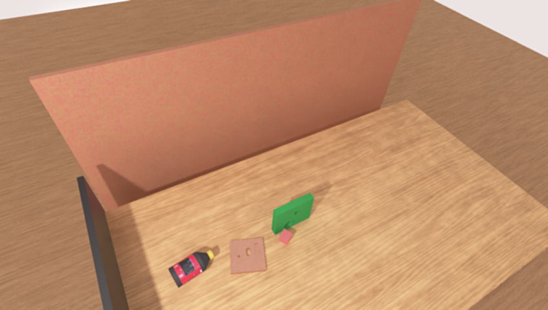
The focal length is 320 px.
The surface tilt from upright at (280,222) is 0°.
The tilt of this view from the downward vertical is 42°.
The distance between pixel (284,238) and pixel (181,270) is 14.1 inches.
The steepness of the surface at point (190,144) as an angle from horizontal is 90°.
